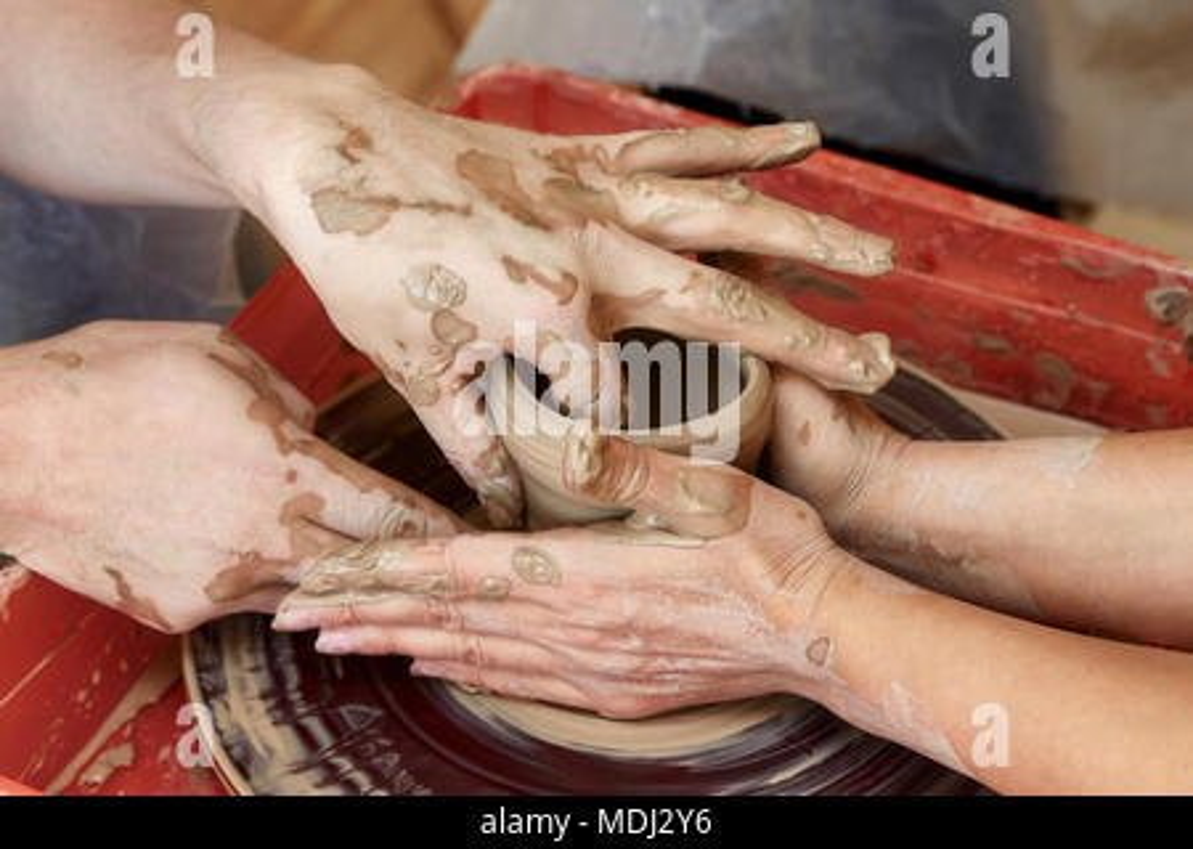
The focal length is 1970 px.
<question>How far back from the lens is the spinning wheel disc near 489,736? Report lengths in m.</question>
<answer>About 0.609 m.</answer>
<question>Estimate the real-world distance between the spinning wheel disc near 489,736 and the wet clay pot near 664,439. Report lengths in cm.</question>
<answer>About 11.4 cm.</answer>
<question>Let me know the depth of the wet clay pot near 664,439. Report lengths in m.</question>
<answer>About 0.566 m.</answer>
